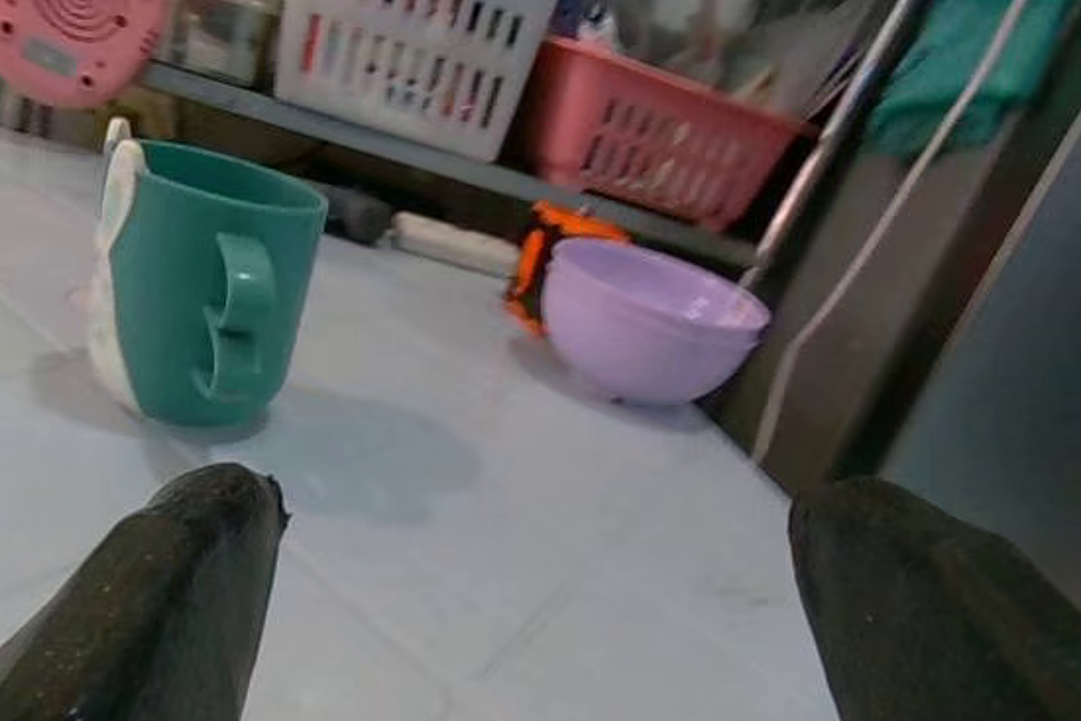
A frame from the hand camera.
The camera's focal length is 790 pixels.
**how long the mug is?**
11.0 centimetres

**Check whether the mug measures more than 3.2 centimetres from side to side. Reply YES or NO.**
YES

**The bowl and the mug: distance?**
27.7 centimetres

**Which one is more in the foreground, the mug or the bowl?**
the mug

